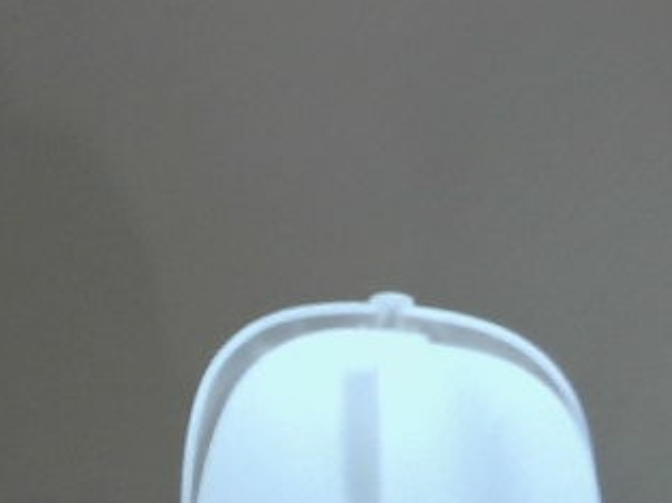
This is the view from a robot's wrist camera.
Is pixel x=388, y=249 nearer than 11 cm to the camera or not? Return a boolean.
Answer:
False
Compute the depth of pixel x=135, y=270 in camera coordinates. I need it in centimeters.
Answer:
22.4 cm
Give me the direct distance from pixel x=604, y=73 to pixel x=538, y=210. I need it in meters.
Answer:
0.037 m
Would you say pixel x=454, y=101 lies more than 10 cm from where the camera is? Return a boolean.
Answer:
True
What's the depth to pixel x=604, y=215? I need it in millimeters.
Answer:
244 mm
